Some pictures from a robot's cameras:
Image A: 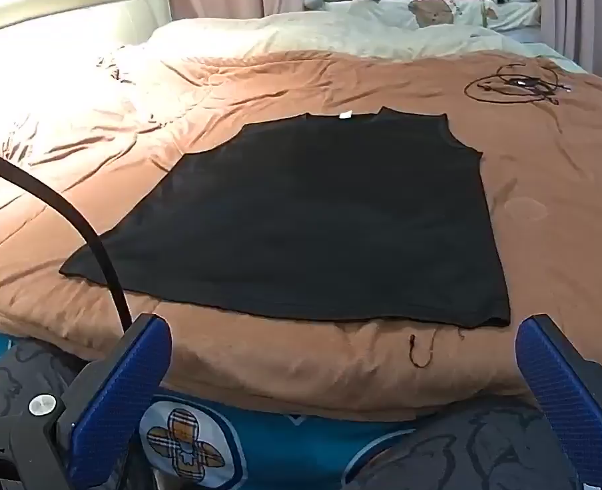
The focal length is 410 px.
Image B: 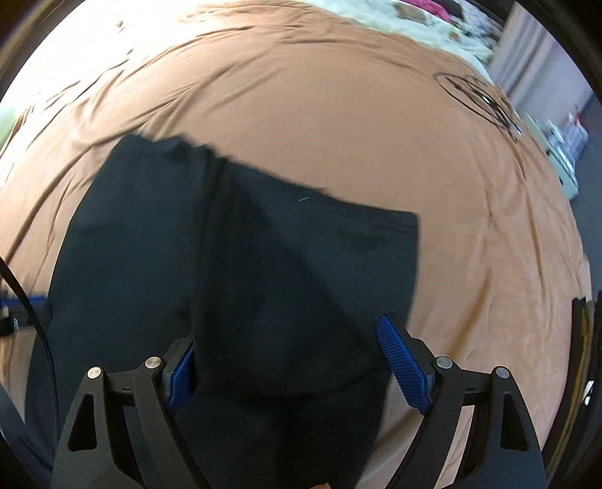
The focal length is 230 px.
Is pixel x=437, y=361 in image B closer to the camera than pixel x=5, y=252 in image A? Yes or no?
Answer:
yes
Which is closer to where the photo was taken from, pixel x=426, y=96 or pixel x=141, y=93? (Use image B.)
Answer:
pixel x=426, y=96
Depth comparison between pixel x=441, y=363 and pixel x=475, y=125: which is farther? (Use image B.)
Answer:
pixel x=475, y=125
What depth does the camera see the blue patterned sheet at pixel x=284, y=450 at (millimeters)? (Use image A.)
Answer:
264
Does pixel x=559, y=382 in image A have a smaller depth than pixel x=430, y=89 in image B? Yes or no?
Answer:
yes
